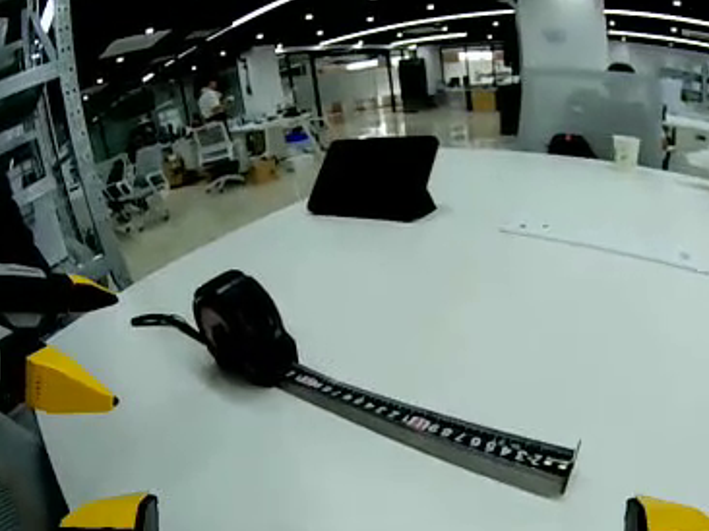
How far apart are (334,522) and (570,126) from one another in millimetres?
1200

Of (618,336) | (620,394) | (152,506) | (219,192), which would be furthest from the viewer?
(219,192)

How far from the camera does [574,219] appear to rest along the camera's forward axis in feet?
1.738

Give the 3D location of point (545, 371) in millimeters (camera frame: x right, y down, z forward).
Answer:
(143, 78, 278)

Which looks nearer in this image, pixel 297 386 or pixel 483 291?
pixel 297 386

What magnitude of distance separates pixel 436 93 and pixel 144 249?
3624 mm

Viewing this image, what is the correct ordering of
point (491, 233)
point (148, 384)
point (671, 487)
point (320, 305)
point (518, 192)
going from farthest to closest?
point (518, 192) → point (491, 233) → point (320, 305) → point (148, 384) → point (671, 487)

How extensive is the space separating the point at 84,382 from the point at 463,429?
21.4 centimetres

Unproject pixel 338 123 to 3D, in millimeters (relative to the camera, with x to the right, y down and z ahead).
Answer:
(-221, -1721, 4762)

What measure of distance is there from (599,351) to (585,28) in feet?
15.857

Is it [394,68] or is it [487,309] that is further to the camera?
[394,68]

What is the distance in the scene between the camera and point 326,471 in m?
0.235

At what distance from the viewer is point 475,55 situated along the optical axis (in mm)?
4457

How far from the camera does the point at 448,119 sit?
169.50 inches

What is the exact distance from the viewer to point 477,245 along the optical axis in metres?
0.497

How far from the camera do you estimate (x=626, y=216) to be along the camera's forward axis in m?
0.520

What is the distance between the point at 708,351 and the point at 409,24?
5.365 metres

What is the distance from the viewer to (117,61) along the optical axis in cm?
465.0

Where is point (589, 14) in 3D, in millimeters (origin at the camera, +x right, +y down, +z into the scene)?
(2505, -2897, 3407)

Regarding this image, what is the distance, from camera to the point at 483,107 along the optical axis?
444.0 centimetres

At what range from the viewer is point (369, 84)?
4801 mm

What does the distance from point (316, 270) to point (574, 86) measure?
999 mm

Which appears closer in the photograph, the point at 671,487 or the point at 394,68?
the point at 671,487
